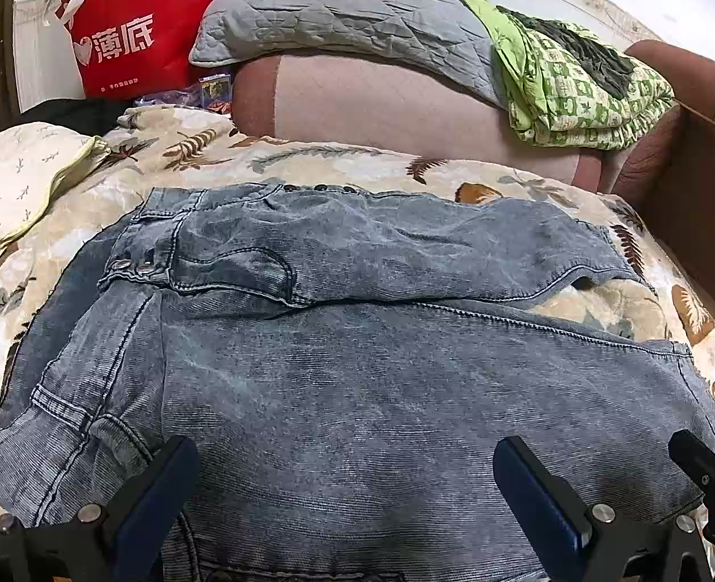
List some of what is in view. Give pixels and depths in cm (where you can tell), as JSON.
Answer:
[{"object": "leaf-patterned blanket", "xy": [210, 142], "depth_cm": 51.1}, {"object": "red bag", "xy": [130, 22]}, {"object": "grey quilted pillow", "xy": [346, 11]}, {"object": "green folded quilt", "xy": [572, 85], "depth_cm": 46.0}]

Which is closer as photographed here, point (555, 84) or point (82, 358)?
point (82, 358)

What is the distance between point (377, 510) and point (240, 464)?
67mm

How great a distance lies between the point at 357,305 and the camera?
0.247 metres

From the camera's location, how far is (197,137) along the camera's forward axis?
1.533ft

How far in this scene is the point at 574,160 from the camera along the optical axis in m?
0.601

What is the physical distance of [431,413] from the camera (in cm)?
18.7

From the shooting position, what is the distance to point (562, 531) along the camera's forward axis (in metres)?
0.057

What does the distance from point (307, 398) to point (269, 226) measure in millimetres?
122

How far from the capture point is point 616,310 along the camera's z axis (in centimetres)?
30.1

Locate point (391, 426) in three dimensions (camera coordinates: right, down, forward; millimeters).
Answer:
(19, 72, 176)

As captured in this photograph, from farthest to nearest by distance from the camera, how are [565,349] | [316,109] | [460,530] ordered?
1. [316,109]
2. [565,349]
3. [460,530]

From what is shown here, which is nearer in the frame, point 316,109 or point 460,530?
point 460,530

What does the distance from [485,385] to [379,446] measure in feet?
0.284

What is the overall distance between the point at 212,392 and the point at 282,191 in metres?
0.244

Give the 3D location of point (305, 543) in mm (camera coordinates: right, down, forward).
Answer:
(-21, 105, 117)

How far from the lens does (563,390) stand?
21.0 centimetres

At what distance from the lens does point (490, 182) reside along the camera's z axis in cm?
51.8
